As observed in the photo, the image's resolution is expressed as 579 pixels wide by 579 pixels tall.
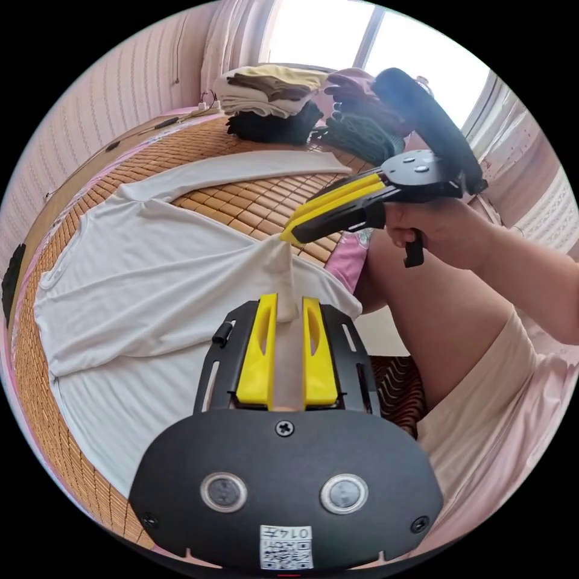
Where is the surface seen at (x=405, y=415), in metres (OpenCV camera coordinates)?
(0.148, 0.157, 0.157)

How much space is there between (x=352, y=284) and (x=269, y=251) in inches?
5.40

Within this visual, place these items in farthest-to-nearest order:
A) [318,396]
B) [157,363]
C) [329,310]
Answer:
[157,363], [329,310], [318,396]

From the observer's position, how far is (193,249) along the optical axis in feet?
0.654

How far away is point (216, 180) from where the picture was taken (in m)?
0.257

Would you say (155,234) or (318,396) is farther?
(155,234)

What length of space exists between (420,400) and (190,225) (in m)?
0.407

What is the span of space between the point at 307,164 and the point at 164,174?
342 mm

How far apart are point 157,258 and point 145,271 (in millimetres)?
25

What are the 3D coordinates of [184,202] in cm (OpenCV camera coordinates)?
(-18.8, -16.1, 23.5)

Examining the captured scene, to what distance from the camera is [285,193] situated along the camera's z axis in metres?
0.275

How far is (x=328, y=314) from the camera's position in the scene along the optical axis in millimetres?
101

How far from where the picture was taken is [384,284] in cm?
25.9

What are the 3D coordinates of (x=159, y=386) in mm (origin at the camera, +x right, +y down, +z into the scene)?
(-142, 98, 132)

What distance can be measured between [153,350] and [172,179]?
0.347 m

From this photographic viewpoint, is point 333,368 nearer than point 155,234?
Yes

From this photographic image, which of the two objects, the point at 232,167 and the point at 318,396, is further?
the point at 232,167

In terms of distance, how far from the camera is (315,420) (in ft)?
0.155

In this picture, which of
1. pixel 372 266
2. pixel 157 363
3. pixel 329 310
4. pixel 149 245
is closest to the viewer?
pixel 329 310

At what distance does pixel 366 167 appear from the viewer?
390 millimetres

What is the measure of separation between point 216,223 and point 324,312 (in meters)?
0.203

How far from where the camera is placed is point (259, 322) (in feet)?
0.309

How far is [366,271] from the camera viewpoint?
0.965 ft
